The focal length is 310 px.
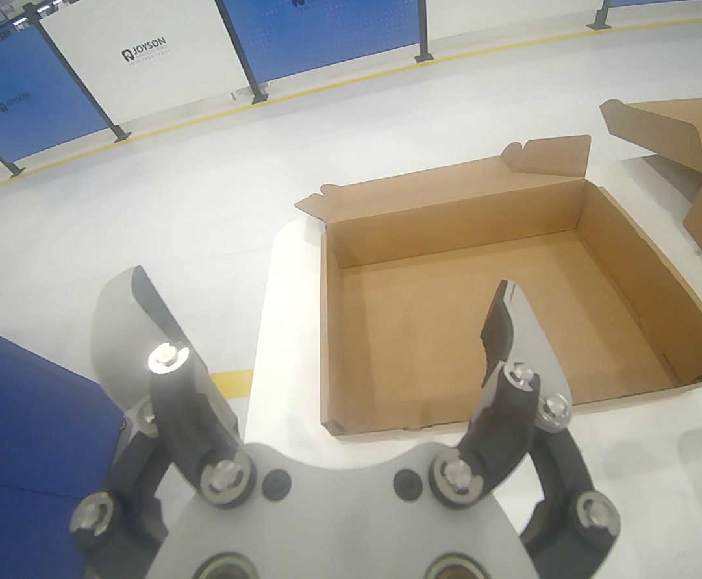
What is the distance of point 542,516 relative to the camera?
2.93 inches

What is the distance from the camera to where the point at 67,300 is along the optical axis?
164.9 cm

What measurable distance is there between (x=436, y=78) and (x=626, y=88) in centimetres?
125.8

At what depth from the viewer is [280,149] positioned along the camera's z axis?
212.7cm

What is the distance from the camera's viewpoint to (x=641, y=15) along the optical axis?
2.26m

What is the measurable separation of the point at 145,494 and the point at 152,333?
0.04m

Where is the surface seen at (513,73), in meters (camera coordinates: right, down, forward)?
(1.190, -1.574, 2.115)

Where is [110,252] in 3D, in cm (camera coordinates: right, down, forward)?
(-146.7, -22.4, 182.4)

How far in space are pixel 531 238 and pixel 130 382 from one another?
16.64 inches

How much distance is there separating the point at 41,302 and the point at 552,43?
4.07m

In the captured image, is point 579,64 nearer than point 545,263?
No

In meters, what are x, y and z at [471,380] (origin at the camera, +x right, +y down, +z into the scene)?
(0.117, 0.088, 0.306)

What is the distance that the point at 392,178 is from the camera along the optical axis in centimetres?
57.2

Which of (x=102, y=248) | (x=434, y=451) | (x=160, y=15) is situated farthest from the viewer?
(x=160, y=15)

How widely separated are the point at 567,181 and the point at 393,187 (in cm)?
27.4

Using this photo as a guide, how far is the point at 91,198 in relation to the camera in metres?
2.30

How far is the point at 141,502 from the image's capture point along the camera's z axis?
75 mm

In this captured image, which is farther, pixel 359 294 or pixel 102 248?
pixel 102 248

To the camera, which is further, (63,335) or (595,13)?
(595,13)

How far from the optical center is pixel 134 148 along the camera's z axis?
2.72m

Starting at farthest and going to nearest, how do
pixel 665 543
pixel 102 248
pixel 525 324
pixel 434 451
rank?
pixel 102 248
pixel 665 543
pixel 525 324
pixel 434 451

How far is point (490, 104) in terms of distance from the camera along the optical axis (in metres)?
1.93

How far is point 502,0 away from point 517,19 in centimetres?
22.0
